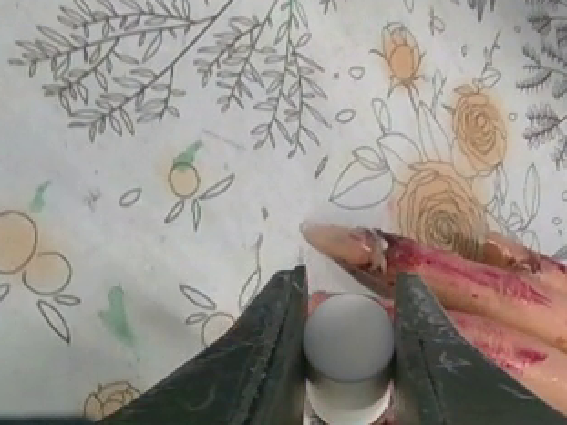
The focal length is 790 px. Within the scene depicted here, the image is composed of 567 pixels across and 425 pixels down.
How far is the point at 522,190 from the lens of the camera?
264 millimetres

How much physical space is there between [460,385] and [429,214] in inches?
5.87

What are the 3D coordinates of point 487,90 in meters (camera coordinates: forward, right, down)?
(0.264, 0.071, -0.042)

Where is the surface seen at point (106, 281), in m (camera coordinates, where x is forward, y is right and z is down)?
(0.172, -0.037, 0.015)

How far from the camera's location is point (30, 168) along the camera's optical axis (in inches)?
6.60

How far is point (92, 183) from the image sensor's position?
0.573ft

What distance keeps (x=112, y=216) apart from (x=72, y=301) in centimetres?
2.1

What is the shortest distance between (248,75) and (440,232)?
76mm

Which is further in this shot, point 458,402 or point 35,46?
point 35,46

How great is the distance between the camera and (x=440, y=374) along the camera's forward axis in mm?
92

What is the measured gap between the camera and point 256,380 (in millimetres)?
93

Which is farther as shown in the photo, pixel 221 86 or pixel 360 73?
pixel 360 73

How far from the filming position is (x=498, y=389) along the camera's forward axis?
8.7 centimetres

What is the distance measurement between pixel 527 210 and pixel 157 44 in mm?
141

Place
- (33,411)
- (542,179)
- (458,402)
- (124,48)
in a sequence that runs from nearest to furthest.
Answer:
1. (458,402)
2. (33,411)
3. (124,48)
4. (542,179)

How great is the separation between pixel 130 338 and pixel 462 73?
14.6cm

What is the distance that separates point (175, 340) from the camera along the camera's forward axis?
0.18 metres

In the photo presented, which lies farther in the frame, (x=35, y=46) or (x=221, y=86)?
(x=221, y=86)

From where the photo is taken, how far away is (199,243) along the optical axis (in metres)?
0.19

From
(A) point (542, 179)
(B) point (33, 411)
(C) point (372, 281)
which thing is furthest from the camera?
(A) point (542, 179)

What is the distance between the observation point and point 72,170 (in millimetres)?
173

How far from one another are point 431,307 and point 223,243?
8.0cm

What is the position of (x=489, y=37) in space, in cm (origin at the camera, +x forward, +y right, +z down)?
(27.2, 7.4, -6.2)
